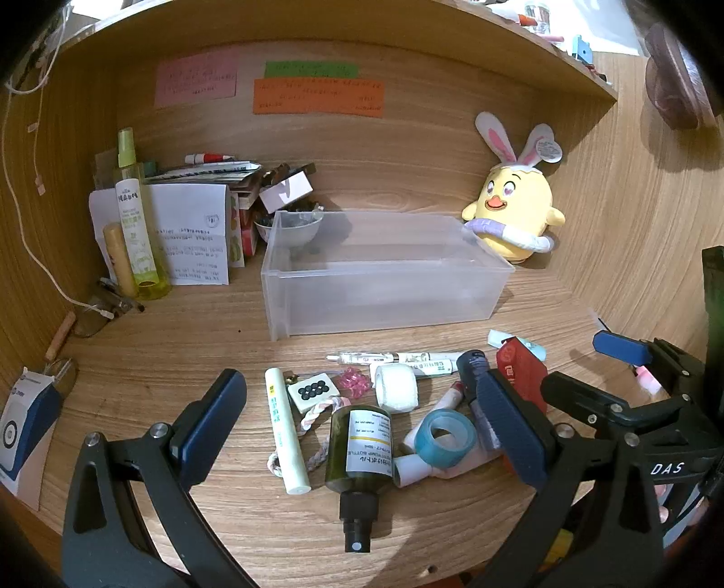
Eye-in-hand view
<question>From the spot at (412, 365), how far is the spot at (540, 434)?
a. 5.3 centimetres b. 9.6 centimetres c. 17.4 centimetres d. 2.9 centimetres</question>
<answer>c</answer>
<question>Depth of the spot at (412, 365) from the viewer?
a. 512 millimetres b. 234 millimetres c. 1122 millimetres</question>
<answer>b</answer>
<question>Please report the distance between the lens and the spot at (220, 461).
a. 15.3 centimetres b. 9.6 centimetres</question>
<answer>a</answer>
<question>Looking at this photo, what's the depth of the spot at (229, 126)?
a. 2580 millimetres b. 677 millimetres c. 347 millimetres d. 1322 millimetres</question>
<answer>c</answer>
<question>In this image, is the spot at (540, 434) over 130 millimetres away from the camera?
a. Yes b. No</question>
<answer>b</answer>
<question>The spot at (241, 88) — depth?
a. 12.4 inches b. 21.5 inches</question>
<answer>a</answer>
